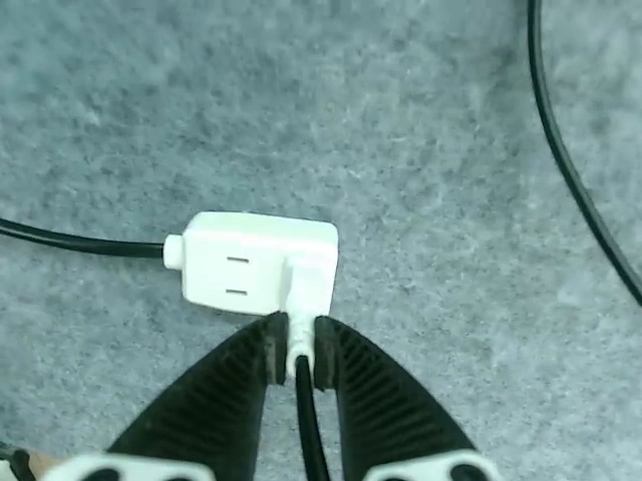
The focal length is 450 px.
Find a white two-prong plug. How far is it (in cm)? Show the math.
Position in the image: (309, 280)
Edge pixels: (197, 215), (328, 314)
Apparent span = √((328 − 197)² + (314 − 215)²) = 164 px
Actual span ≈ 5.2 cm
Distance = focal length × actual span / apparent span = 450 × 5.2 / 164 = 14.3 cm
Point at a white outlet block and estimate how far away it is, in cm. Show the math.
Position in the image: (250, 265)
Edge pixels: (164, 254), (335, 272)
Apparent span = √((335 − 164)² + (272 − 254)²) = 172 px
Actual span ≈ 5.6 cm
Distance = focal length × actual span / apparent span = 450 × 5.6 / 172 = 14.7 cm
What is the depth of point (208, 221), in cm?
14.1
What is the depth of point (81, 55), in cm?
13.0
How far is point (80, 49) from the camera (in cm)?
12.9
